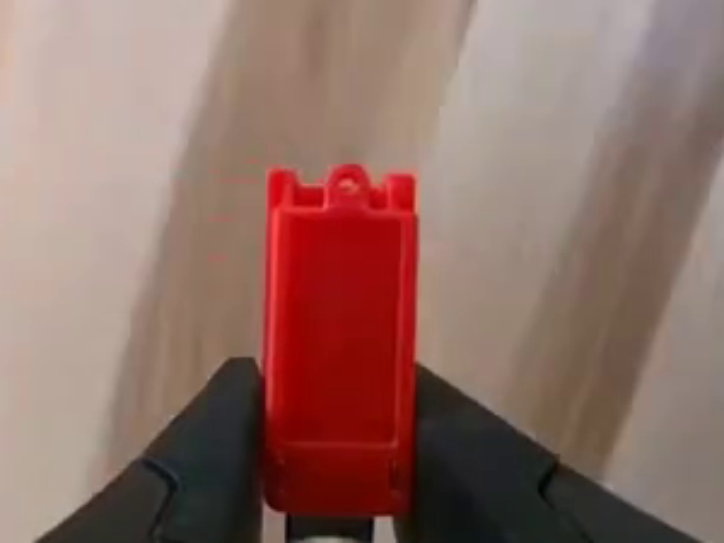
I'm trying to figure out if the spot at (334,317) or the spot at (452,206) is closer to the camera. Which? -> the spot at (334,317)
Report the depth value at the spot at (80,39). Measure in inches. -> 5.7 inches
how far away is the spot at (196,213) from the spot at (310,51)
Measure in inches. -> 1.4 inches
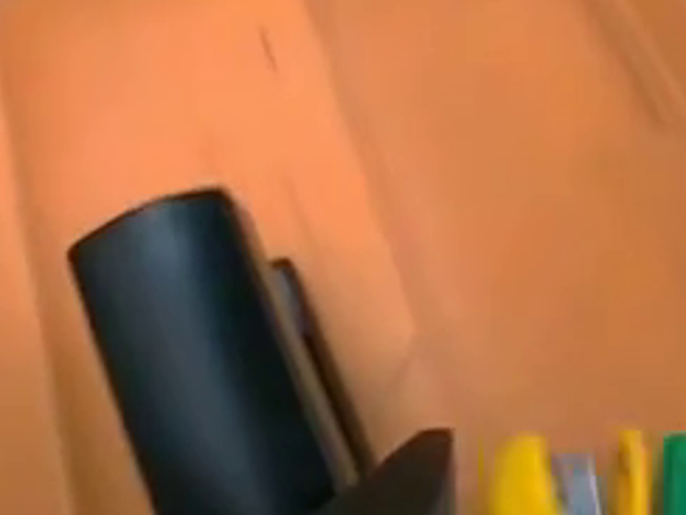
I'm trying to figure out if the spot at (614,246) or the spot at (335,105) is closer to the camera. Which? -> the spot at (614,246)
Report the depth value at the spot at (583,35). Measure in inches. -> 8.3 inches
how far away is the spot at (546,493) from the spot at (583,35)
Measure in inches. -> 4.5 inches
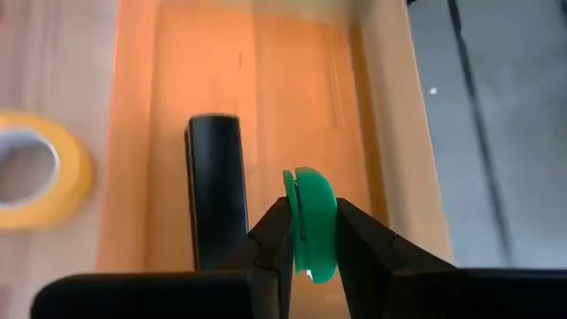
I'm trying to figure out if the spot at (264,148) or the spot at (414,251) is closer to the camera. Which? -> the spot at (414,251)
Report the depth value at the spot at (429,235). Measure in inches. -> 7.6 inches
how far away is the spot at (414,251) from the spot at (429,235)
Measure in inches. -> 5.8 inches
